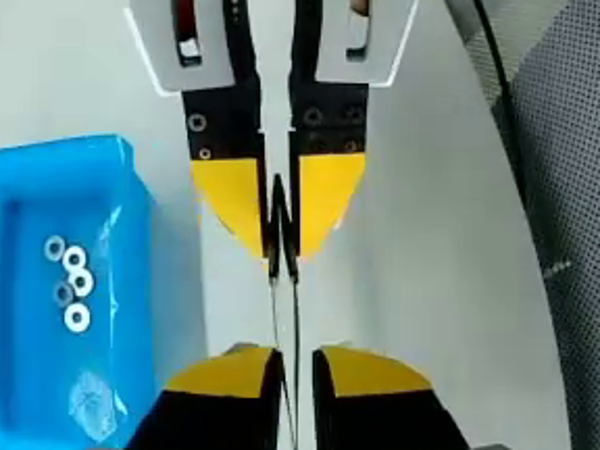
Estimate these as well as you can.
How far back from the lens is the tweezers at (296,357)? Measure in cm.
21.2 cm
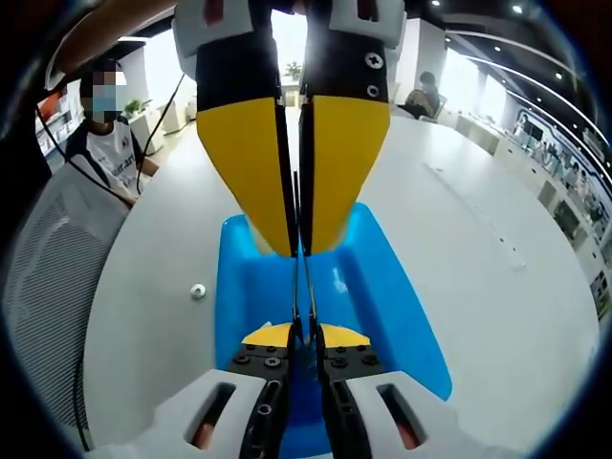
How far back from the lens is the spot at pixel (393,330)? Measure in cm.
12.5 cm
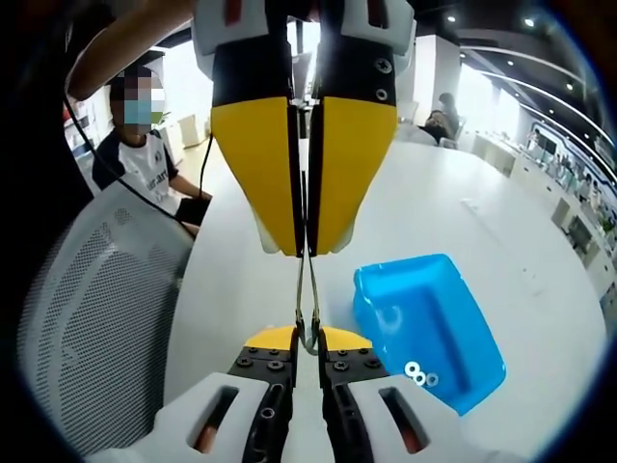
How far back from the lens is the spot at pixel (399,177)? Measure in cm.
46.5 cm
